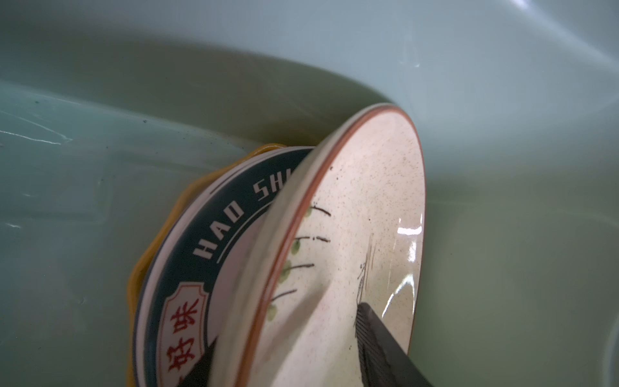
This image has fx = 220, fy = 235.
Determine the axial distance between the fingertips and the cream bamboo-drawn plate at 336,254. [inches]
Approx. 0.7 in.
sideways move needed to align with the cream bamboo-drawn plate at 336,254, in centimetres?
1.6 cm to the right.
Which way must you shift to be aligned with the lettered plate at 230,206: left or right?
Left.
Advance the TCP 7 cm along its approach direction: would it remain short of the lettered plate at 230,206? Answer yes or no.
No.
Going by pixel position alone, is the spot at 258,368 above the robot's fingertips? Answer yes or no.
No.
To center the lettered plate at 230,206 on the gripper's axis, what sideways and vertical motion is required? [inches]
1.4 in to the left, then 1.3 in up.
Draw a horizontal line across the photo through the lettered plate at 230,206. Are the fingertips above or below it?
Below.
